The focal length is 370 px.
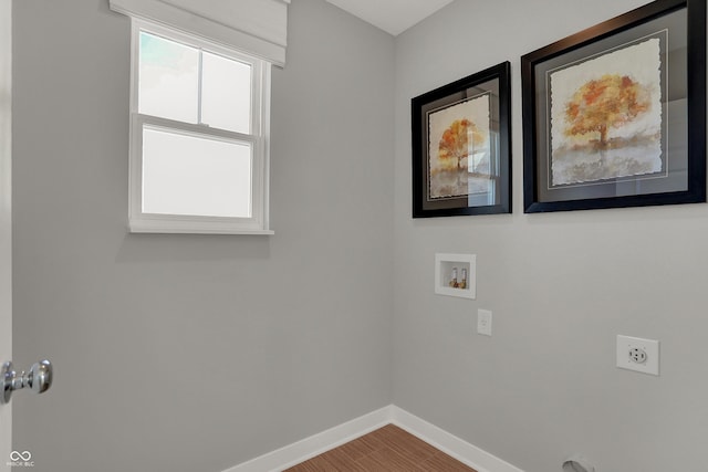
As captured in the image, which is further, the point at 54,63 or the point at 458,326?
the point at 458,326

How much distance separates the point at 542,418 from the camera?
171cm

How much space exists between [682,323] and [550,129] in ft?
2.99

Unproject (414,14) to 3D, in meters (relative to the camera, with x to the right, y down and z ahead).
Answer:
(0.36, -1.32, 2.24)

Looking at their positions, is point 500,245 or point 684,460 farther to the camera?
point 500,245

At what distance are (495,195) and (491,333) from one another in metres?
0.71

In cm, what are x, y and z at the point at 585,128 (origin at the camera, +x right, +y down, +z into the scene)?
(98, -45, 158)

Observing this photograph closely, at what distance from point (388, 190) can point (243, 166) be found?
0.95m

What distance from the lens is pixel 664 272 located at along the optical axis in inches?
54.5

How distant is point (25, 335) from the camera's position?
4.36 feet

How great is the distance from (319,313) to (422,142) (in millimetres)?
1190

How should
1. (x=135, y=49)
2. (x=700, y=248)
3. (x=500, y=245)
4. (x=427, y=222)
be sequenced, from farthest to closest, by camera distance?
1. (x=427, y=222)
2. (x=500, y=245)
3. (x=135, y=49)
4. (x=700, y=248)

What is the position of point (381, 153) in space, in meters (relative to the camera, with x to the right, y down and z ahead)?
(0.17, -0.53, 2.39)

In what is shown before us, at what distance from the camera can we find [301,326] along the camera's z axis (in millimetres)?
2033

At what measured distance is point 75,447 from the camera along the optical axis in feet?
4.67

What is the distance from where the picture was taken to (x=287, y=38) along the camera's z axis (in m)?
1.96

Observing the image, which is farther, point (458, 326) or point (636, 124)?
point (458, 326)

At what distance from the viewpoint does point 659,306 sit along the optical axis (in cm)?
139

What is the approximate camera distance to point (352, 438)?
2.23 meters

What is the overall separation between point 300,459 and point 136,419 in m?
0.89

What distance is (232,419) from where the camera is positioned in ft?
5.91

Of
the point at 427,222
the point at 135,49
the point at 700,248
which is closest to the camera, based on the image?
the point at 700,248

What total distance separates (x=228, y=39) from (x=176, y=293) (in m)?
1.19
